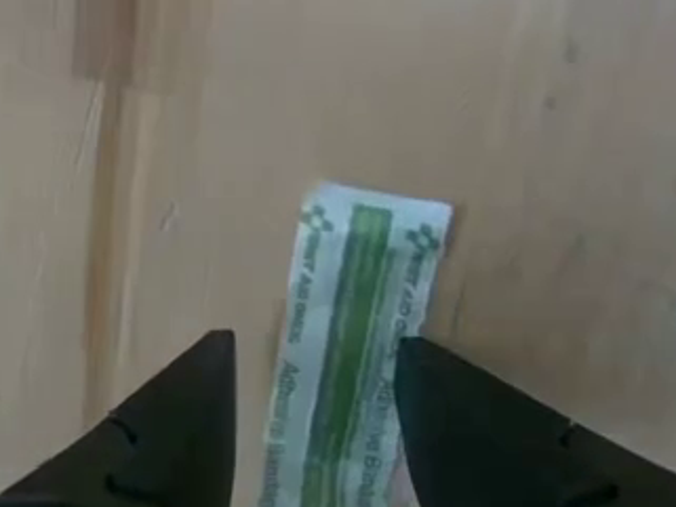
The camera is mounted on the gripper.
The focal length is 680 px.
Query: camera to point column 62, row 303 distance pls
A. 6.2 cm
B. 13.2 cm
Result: B
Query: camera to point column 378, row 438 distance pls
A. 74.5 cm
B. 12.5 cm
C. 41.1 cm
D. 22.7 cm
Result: B
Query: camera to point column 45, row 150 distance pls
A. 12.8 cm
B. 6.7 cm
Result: A
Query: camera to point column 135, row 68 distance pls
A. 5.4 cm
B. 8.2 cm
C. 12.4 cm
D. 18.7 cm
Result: C
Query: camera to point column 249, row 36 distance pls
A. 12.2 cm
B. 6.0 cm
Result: A
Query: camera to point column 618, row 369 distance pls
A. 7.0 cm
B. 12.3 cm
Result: B
